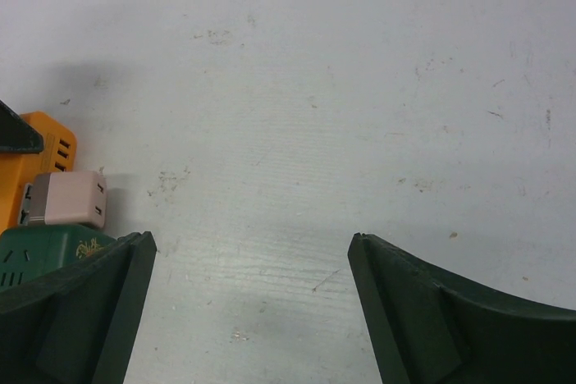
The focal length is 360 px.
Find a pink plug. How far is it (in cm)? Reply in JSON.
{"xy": [68, 198], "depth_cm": 24.9}
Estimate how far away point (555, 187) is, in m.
0.21
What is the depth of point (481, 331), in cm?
6.5
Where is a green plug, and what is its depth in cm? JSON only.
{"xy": [43, 254], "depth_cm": 21.5}
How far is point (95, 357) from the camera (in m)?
0.10
